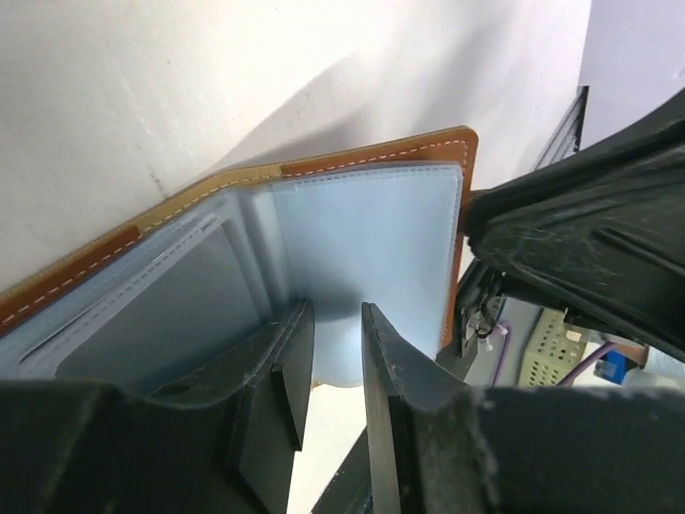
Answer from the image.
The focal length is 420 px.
Estimate the camera's range to the point at 640,310. (Unit: cm) No need to be exact. Tell me briefly.
14 centimeters.

Estimate the camera's range to the point at 665,170. (Unit: cm) No need to be exact. Tell me briefly.
12 centimeters.

Estimate the camera's range to the point at 363,267. (Unit: cm) No need to be exact. Tell me briefly.
14 centimeters.

Estimate the camera's range to the point at 49,102. (Unit: cm) No need to be exact. Tell me briefly.
8 centimeters.

Estimate the camera's range to the point at 25,372. (Unit: cm) No need to be exact. Tell me briefly.
8 centimeters.

Estimate the camera's range to the point at 328,217. (Unit: cm) No need to be exact. Tell me briefly.
13 centimeters.

